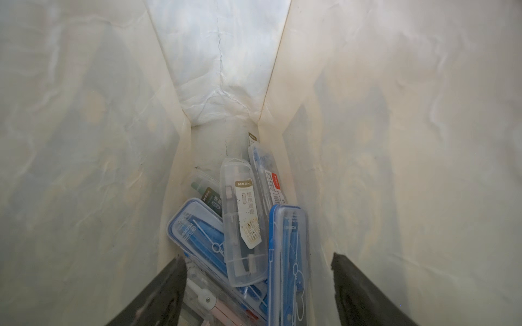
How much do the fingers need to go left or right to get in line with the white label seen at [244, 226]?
The lateral shift required before the jaws line up with the white label seen at [244, 226] is 16 mm left.
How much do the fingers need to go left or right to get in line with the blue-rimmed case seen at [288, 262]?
The lateral shift required before the jaws line up with the blue-rimmed case seen at [288, 262] is 30 mm right.
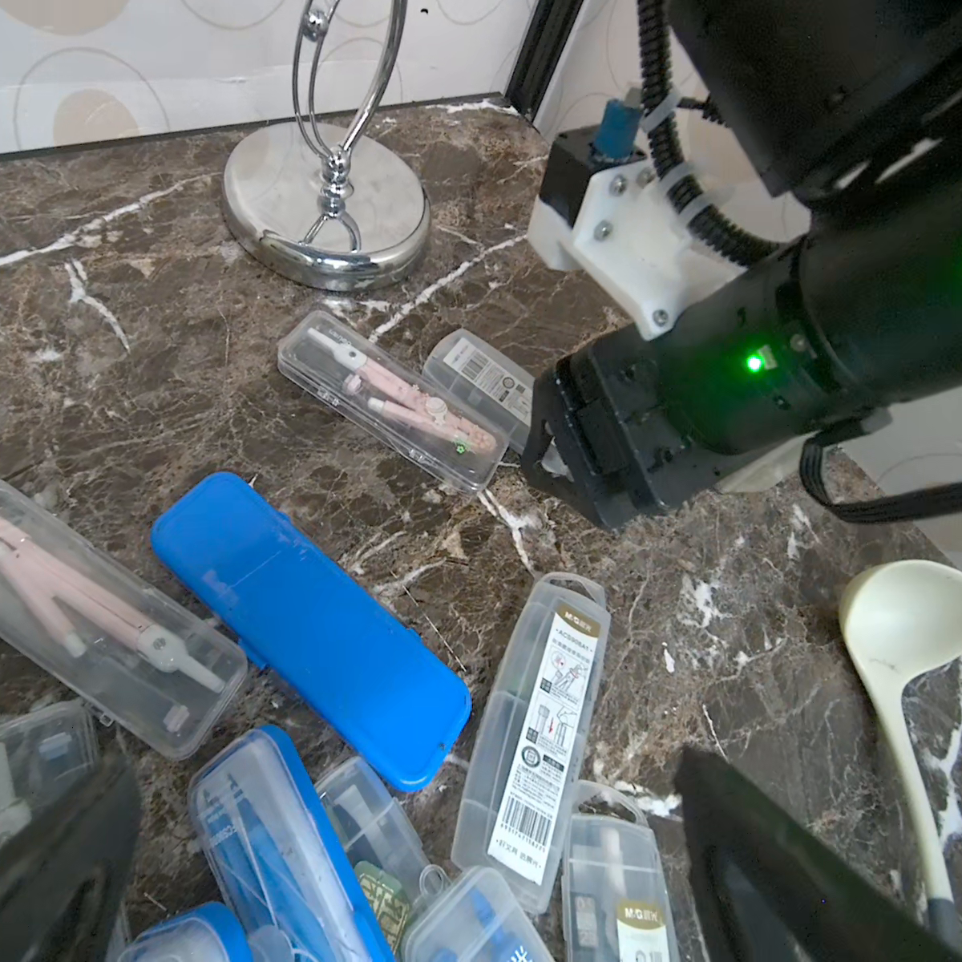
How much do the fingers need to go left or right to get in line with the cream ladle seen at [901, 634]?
The lateral shift required before the jaws line up with the cream ladle seen at [901, 634] is 290 mm right.
